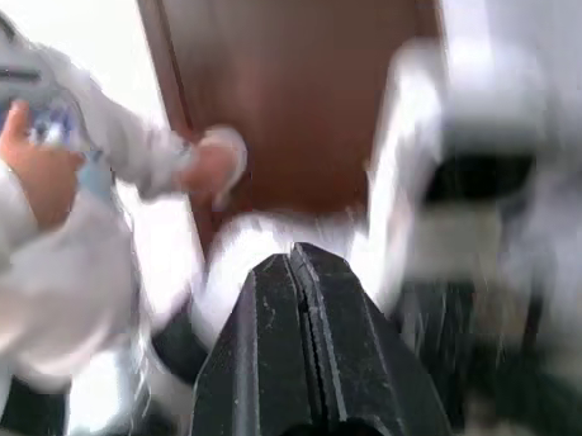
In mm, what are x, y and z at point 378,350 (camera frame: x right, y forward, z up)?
(12, 67, -18)

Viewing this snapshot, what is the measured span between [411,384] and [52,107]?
0.673 metres

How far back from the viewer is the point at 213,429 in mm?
59

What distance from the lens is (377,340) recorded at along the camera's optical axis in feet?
0.225

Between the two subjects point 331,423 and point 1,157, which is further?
point 1,157

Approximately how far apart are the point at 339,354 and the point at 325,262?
21 millimetres

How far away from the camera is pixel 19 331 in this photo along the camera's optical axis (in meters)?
0.495

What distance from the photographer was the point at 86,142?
677mm

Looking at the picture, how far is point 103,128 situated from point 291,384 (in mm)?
743

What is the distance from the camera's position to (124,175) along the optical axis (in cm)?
80.3

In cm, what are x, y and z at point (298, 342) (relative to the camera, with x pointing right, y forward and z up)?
(0.1, 6.7, -1.7)

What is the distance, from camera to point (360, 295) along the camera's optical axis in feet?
0.248

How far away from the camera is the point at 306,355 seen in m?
0.067

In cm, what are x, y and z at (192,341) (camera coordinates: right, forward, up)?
(-5.4, 26.7, -6.7)

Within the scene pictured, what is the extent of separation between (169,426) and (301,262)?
0.759ft

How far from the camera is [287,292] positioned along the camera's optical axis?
3.03 inches

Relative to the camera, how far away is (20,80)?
23.11 inches

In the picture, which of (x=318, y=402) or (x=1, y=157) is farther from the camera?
(x=1, y=157)

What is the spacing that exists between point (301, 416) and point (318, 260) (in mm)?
31
